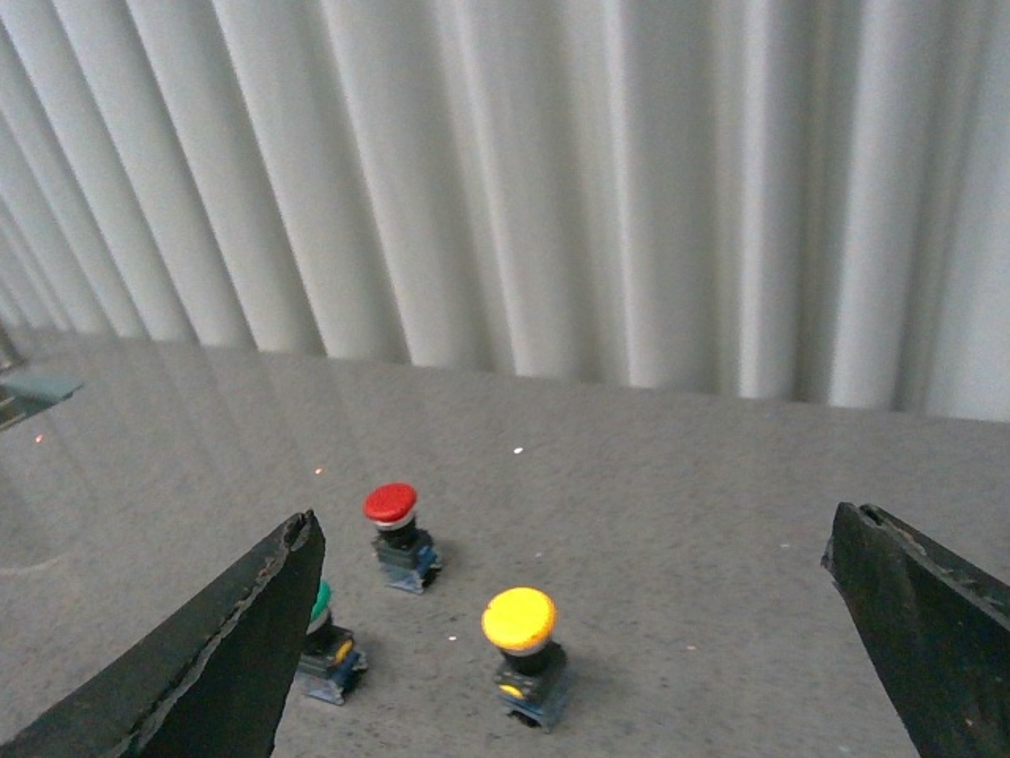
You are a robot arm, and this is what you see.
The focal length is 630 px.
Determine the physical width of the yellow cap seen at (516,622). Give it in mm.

Around 38 millimetres

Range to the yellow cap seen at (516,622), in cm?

Around 32.1 centimetres

